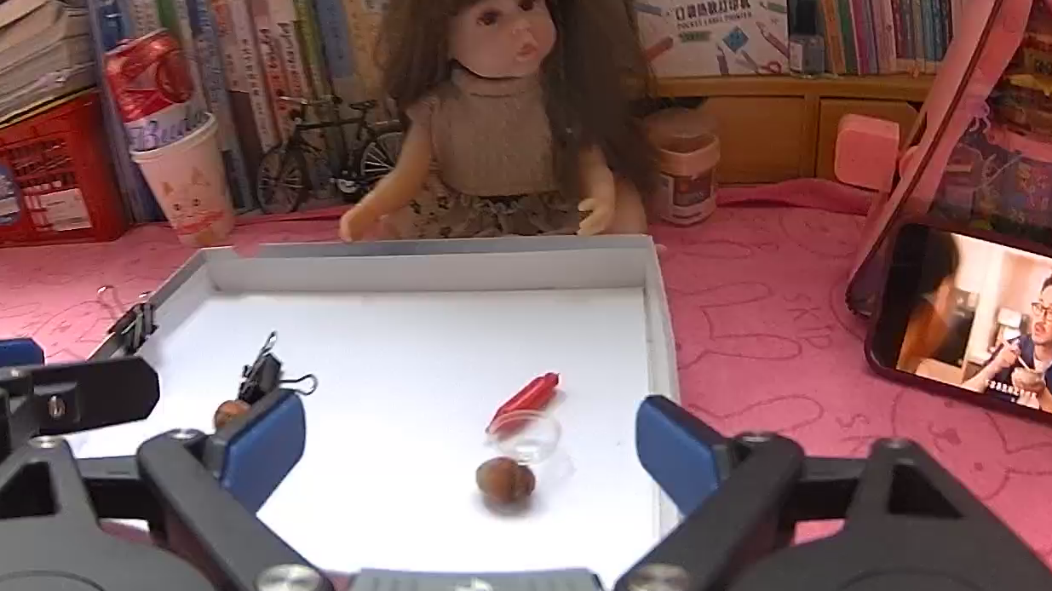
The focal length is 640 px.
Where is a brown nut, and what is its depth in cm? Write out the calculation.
Pixel: (500, 479)
Endpoints: (476, 481), (535, 481)
Size in pixels = 535 - 476 = 59 px
Real size ≈ 2.3 cm
Distance from the camera = focal length × real size / size in pixels = 640 × 2.3 / 59 = 24.9 cm
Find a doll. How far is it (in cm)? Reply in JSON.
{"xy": [509, 48], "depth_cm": 36.8}
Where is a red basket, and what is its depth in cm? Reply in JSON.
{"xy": [37, 180], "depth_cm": 55.0}
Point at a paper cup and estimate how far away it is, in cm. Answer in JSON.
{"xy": [183, 172], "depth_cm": 47.5}
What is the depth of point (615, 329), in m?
0.34
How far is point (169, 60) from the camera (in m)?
0.45
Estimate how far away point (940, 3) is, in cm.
39.7
